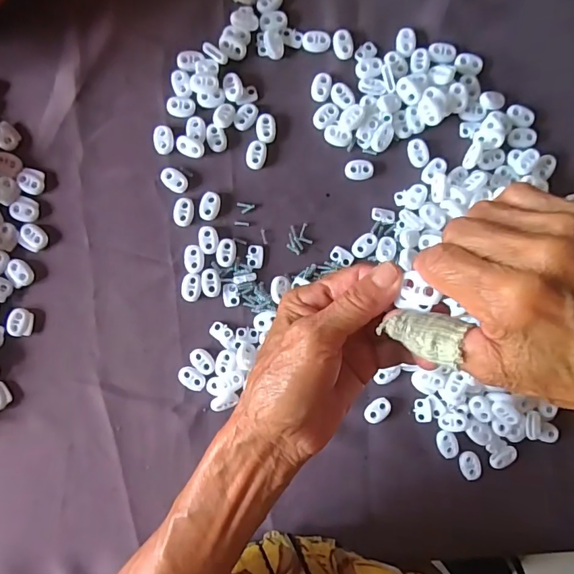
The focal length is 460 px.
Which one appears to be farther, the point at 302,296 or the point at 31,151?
the point at 31,151

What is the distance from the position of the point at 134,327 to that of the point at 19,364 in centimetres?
9.7

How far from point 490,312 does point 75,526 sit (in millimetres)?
347

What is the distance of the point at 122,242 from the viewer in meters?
0.373

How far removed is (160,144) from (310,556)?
33.5 centimetres

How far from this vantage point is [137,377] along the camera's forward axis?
364 millimetres

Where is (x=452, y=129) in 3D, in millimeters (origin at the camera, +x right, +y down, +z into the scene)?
(134, -127, 392)

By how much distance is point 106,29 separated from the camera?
388 mm

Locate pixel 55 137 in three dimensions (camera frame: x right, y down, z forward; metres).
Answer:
(-0.187, -0.119, 0.379)

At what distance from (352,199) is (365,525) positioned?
10.44 inches

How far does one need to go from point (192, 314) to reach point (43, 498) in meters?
0.189

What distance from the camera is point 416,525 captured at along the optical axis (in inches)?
14.33

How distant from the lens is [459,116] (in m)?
0.390

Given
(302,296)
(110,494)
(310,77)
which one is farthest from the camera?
(310,77)

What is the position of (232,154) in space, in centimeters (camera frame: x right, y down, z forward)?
(-4.5, -10.6, 38.3)

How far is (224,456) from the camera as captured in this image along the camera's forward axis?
0.243m

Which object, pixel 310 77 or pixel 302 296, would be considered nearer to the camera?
pixel 302 296

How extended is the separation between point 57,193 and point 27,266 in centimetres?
6.4

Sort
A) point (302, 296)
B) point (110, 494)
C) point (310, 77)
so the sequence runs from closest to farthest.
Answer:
point (302, 296) < point (110, 494) < point (310, 77)

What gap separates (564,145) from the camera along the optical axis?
39.3 centimetres

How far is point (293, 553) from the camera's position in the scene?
322 millimetres

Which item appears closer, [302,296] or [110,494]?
[302,296]

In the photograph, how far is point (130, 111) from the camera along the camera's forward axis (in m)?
0.381
